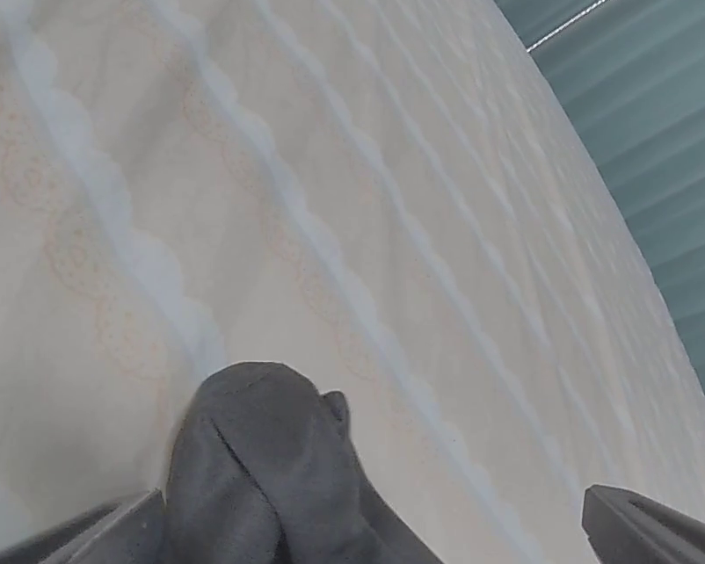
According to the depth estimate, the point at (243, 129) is 7in from the camera.
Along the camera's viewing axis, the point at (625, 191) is 49in out.
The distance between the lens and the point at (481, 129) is 16in.
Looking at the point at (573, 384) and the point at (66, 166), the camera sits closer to the point at (66, 166).
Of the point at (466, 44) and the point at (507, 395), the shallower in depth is the point at (507, 395).
